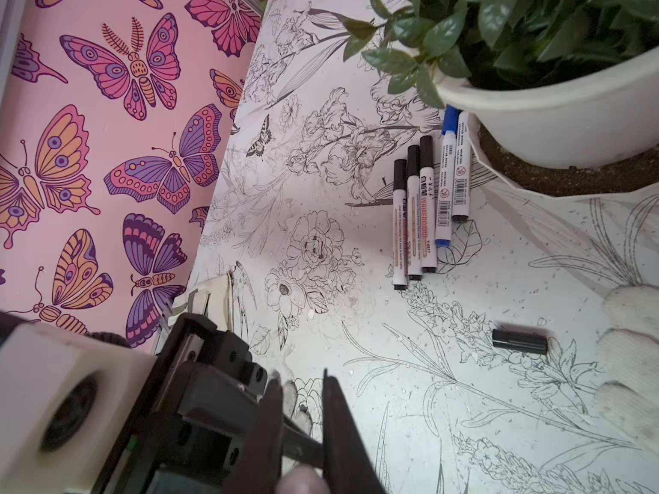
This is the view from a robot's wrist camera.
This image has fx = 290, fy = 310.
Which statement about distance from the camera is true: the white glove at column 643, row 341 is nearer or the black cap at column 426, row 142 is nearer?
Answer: the white glove is nearer
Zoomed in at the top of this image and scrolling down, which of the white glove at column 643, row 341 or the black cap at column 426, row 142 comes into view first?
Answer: the black cap
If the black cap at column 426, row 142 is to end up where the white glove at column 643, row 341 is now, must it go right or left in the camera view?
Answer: right
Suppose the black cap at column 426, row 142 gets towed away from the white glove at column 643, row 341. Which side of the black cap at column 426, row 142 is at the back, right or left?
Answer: right
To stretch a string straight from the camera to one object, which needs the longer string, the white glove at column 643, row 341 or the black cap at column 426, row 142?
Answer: the black cap
